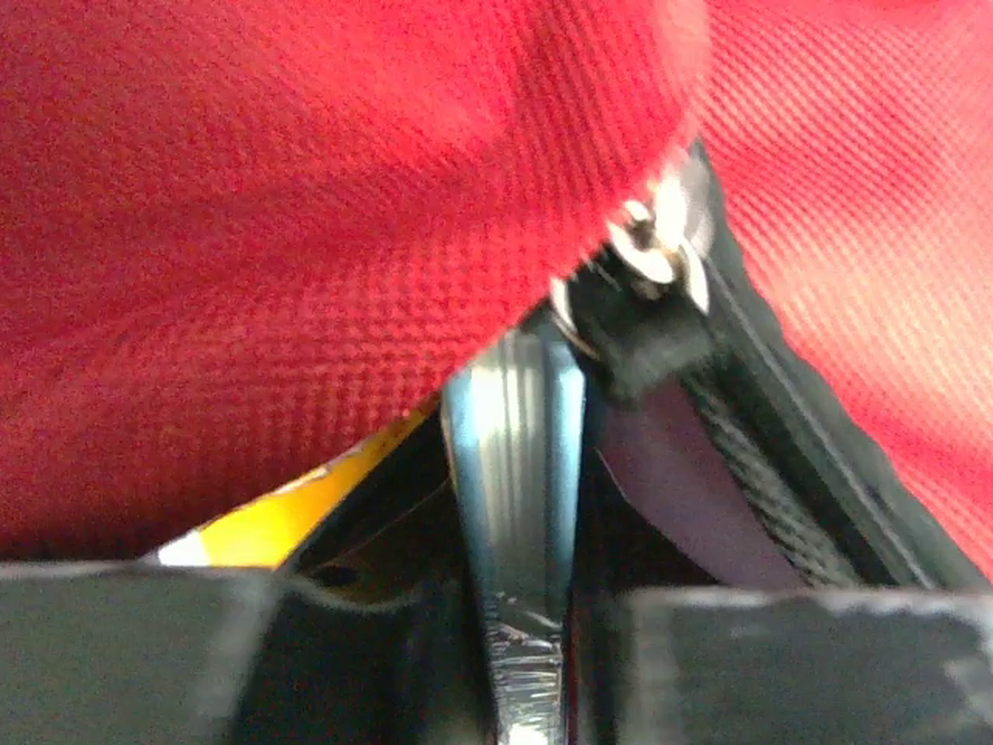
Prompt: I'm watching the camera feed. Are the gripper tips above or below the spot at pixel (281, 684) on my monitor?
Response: above

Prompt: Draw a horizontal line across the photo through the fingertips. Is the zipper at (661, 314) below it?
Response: no

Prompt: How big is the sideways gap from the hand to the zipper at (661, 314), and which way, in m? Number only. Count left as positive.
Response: -0.018

